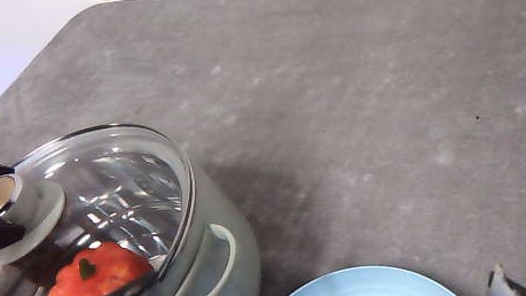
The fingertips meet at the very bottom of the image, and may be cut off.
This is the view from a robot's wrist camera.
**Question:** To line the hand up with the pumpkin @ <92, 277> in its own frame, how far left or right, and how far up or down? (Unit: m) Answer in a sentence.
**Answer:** It's 0.17 m to the left and 0.13 m down in the gripper's frame.

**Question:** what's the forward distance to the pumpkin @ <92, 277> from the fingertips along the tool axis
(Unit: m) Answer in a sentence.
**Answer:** The remaining forward travel before the fingers are even with the pumpkin @ <92, 277> is 0.22 m.

